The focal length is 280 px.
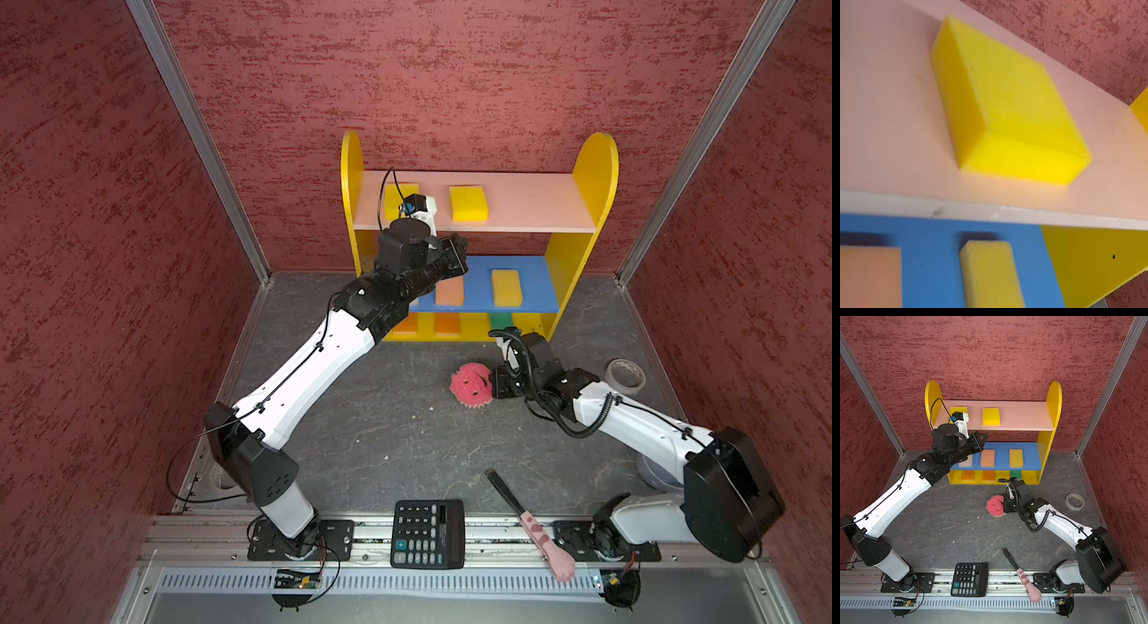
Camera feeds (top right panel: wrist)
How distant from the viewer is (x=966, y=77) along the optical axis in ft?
0.48

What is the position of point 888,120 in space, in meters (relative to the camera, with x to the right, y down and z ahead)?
(-0.041, -0.012, 0.140)

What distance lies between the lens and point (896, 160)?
12.8cm

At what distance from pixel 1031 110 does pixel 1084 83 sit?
0.21 metres

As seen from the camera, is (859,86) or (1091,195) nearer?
(859,86)

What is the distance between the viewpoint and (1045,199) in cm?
15.5

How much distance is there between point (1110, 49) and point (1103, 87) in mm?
69

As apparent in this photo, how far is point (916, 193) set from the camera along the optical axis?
0.397 ft

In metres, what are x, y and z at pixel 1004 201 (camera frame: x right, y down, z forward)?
(0.006, 0.022, 0.139)

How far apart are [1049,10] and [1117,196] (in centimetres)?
27.3

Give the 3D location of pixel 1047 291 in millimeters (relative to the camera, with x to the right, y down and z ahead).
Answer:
(85, 208, 434)

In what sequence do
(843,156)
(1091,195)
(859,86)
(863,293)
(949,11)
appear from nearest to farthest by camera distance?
(843,156) < (859,86) < (1091,195) < (949,11) < (863,293)

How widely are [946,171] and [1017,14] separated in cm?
30.5

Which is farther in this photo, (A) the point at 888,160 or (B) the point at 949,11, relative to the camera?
(B) the point at 949,11

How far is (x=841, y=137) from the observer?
0.12m

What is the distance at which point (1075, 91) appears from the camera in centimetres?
29.7

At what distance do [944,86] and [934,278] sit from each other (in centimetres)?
28.6

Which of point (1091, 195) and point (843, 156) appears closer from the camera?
point (843, 156)

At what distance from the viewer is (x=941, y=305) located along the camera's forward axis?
1.187 feet

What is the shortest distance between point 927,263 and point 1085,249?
8.83 inches

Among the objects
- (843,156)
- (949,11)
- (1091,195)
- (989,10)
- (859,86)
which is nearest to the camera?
(843,156)

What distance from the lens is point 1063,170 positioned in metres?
0.16

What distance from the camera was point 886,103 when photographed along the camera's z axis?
5.77 inches
